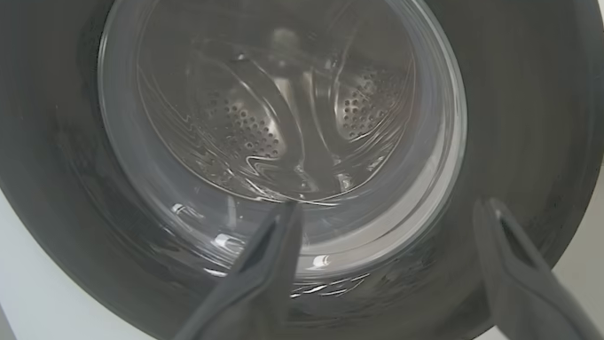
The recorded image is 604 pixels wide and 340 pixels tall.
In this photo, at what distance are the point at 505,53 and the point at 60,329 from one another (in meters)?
0.53

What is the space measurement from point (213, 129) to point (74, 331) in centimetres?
29.5

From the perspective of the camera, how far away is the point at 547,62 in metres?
0.27

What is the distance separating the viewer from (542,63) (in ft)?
0.88

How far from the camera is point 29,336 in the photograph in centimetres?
52.4

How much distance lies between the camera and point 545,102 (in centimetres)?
27.9

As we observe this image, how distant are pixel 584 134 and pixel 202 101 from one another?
30.7cm

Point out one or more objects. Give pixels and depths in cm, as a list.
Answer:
- door [529, 99]: 28.5 cm

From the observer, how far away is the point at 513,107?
295mm

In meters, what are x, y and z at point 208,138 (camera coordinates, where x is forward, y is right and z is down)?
(0.408, -0.080, -0.028)

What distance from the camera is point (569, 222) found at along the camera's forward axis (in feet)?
0.96

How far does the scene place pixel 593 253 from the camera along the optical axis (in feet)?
3.11

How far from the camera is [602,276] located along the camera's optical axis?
2.857 feet

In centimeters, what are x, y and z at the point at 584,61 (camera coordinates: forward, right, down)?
(25.0, 18.1, -7.1)
